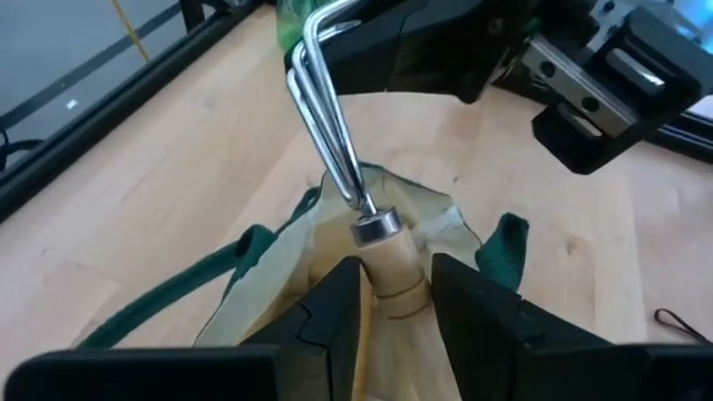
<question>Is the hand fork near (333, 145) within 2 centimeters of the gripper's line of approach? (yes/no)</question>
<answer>no</answer>
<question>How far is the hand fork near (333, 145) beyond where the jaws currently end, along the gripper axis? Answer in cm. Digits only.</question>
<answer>1.5</answer>
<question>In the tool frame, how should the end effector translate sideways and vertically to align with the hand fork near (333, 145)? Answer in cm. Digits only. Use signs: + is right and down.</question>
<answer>[-1.8, -3.4]</answer>
